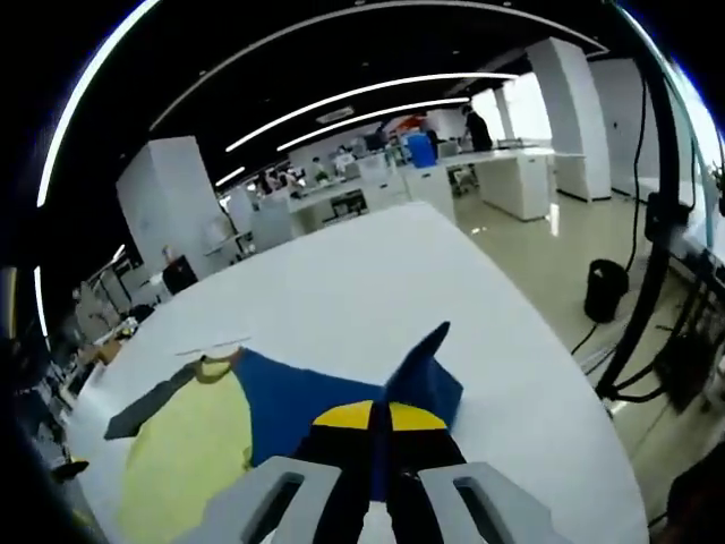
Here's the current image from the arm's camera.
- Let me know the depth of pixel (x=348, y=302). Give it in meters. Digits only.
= 0.422
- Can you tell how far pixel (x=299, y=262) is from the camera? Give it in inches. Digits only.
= 27.5
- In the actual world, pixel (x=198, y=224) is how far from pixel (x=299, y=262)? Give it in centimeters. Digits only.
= 276.2
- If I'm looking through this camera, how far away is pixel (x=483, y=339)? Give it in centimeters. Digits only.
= 26.1
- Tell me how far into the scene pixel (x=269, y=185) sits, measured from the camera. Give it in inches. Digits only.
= 155.6
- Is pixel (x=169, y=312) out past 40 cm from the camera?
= Yes
